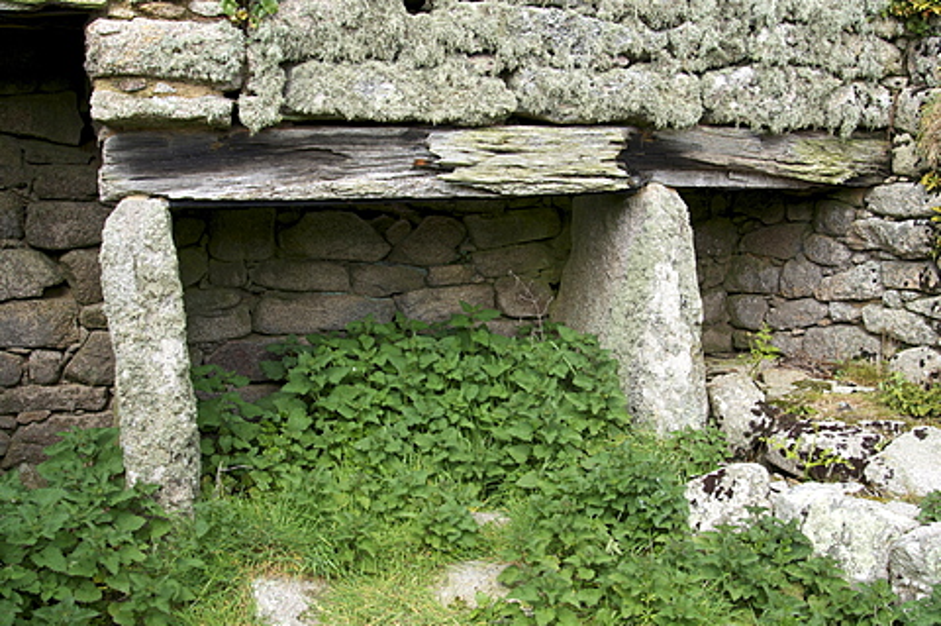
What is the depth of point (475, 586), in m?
3.213
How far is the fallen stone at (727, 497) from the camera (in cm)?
341.8
